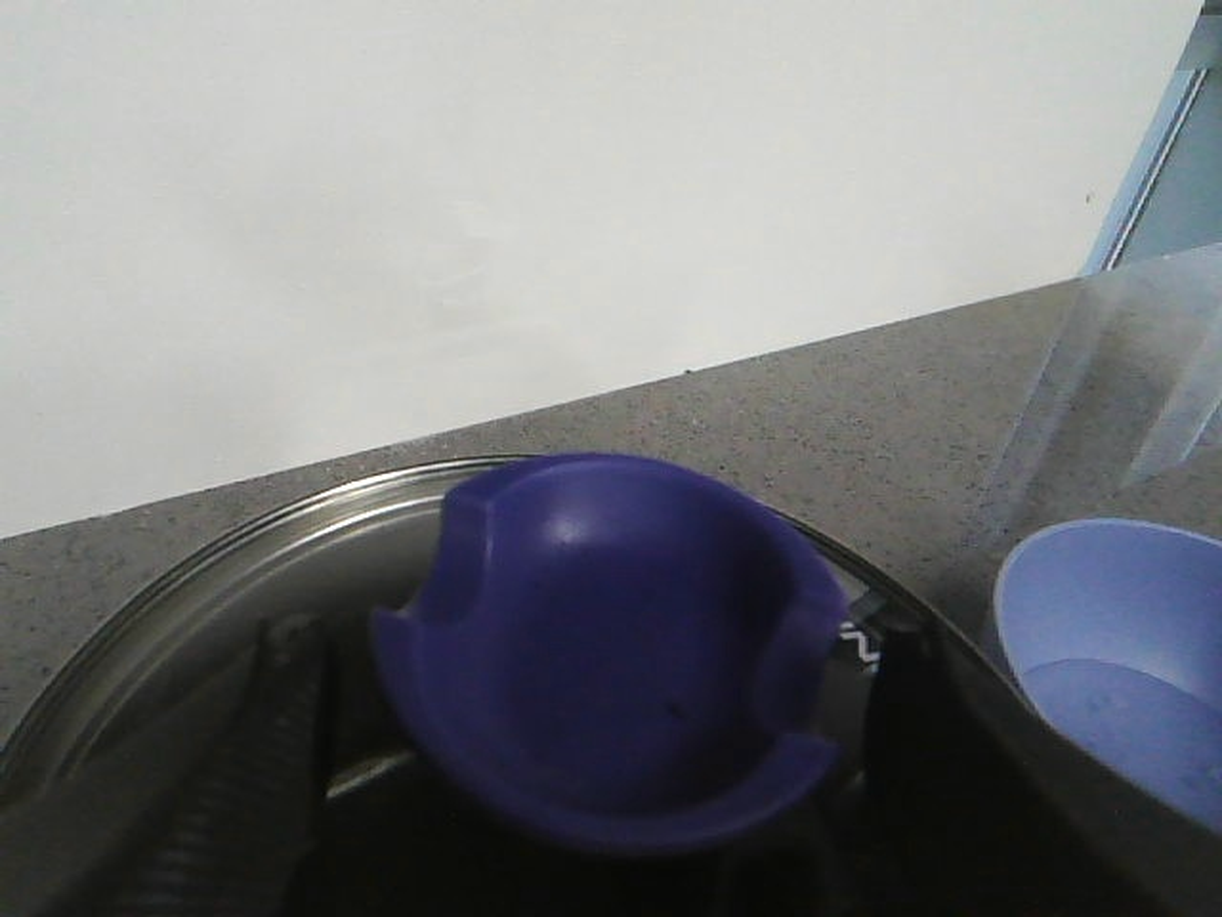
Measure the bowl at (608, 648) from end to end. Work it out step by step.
Physical size ≈ 5.5 cm
Opposite edges: (373, 638), (821, 668)
Size in pixels = sqrt((821 - 373)^2 + (668 - 638)^2) = 449 px
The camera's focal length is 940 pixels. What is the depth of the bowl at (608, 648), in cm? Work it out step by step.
Depth = focal length * physical size / size in pixels = 940 * 5.5 / 449 = 11.5 cm
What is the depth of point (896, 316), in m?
0.609
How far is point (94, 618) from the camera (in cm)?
34.0
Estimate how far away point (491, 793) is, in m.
0.097
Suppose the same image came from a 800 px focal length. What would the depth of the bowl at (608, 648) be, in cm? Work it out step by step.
Depth = focal length * physical size / size in pixels = 800 * 5.5 / 449 = 9.8 cm
